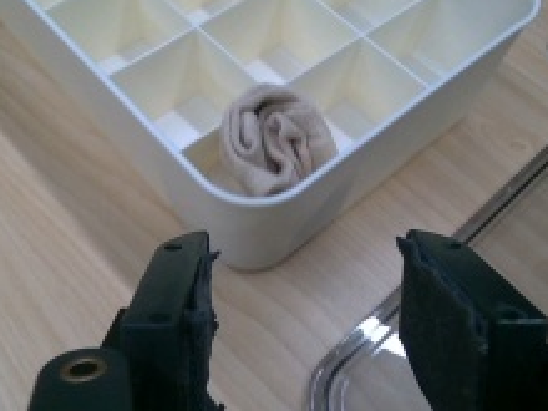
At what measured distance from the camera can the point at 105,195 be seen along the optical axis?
28.2 centimetres

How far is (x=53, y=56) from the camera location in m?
0.27

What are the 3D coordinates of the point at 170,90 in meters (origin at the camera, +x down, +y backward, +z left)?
(-0.063, -0.300, 0.057)

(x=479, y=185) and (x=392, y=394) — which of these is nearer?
(x=392, y=394)

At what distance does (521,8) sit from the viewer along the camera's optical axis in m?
0.28

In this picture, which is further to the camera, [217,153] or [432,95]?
[217,153]

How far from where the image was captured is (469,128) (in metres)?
0.32

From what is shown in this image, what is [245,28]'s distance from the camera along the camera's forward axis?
0.31m

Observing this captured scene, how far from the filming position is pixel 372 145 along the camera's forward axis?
0.23 metres

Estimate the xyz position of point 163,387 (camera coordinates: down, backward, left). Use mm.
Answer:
(25, -71, 15)

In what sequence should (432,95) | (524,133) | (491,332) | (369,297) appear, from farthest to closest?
(524,133) → (369,297) → (432,95) → (491,332)

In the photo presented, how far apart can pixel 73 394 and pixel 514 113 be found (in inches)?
12.89

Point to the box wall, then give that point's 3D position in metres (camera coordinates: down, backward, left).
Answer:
[257,230], at (0.010, -0.217, 0.007)

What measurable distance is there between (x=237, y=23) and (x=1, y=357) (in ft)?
0.68

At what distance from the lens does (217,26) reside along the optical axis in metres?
0.29

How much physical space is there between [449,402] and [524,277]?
21.9cm

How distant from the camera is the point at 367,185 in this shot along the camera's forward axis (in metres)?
0.28
